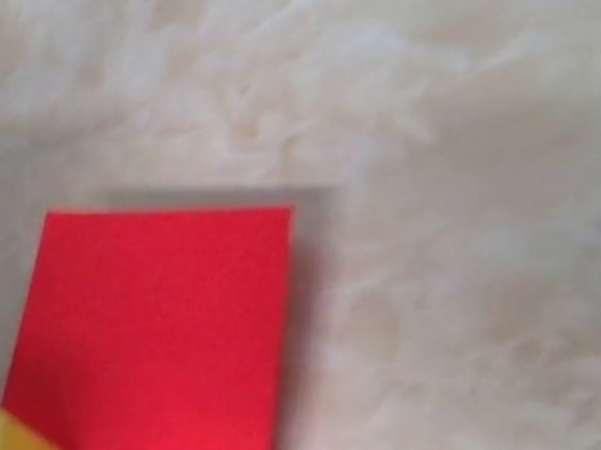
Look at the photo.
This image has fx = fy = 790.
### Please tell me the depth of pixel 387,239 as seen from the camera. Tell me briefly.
Looks like 0.27m.

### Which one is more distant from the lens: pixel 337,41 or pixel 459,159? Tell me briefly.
It's pixel 337,41.

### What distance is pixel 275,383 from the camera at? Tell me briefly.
Somewhere near 0.25m.

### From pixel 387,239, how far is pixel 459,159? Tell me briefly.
About 0.03m.

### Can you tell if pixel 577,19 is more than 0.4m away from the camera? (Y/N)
N

